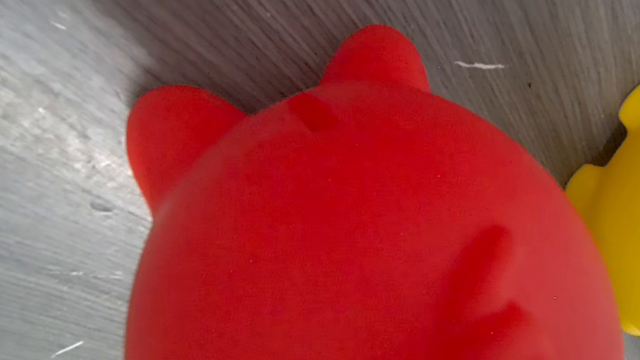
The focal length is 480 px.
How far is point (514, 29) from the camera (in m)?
0.167
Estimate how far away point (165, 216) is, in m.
0.085
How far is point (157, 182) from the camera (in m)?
0.107
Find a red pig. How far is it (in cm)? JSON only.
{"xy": [375, 335], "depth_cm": 7.1}
